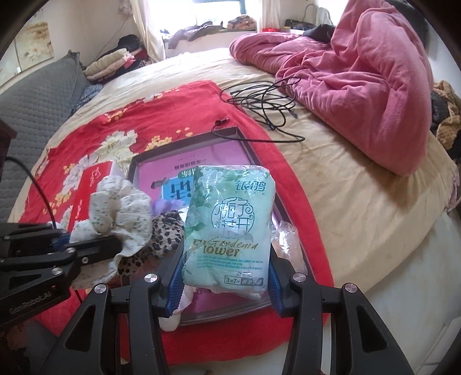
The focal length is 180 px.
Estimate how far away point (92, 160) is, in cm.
40.3
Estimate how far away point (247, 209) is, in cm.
10.1
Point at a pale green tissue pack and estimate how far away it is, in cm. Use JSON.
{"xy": [228, 231], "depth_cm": 9.7}
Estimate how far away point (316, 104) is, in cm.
35.4
